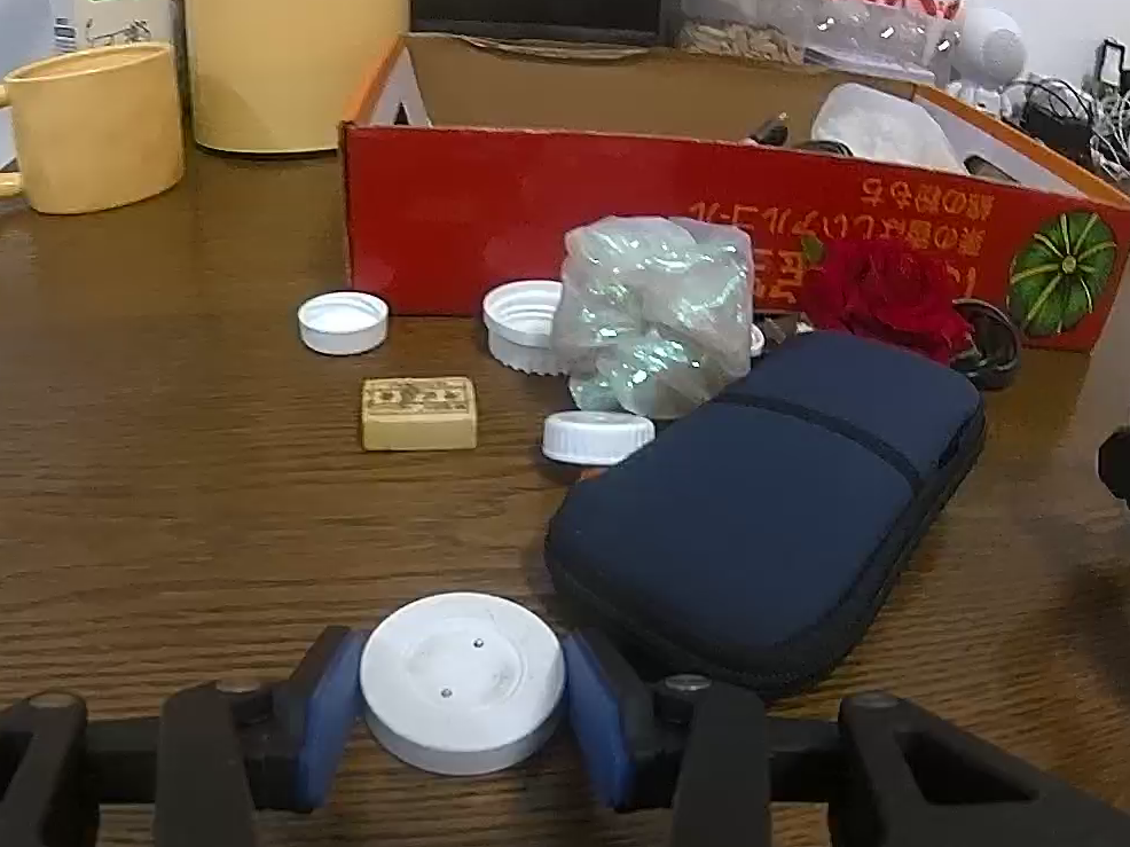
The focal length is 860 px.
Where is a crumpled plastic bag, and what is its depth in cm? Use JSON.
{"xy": [650, 326], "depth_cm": 21.7}
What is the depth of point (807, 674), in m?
0.149
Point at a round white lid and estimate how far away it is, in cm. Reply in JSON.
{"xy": [463, 692], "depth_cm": 15.5}
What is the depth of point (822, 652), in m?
0.150
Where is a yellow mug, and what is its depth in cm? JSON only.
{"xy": [94, 131], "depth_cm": 38.6}
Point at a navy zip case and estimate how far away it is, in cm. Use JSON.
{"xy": [770, 509], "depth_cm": 17.3}
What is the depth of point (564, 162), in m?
0.269
